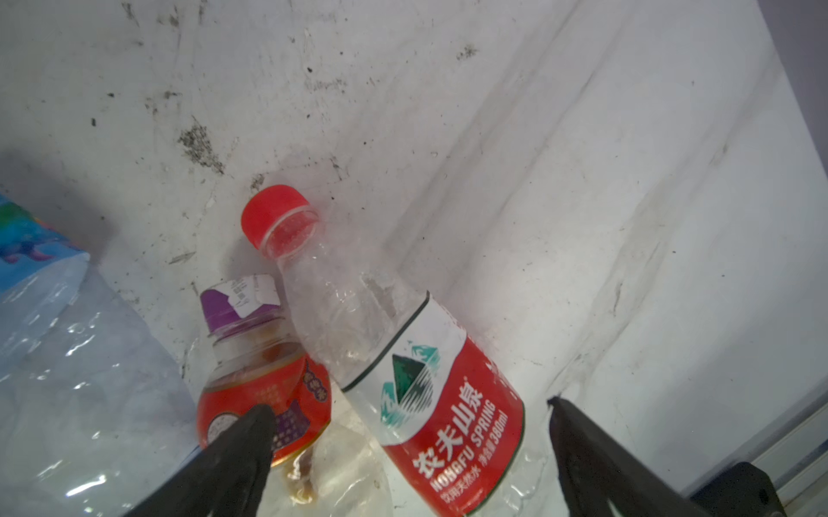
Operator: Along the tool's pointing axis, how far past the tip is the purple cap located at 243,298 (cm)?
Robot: Roughly 4.7 cm
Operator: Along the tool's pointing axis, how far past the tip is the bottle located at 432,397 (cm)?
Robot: Roughly 1.5 cm
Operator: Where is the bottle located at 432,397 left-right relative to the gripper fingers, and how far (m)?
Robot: Right 0.010 m
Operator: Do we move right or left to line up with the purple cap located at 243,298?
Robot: Left
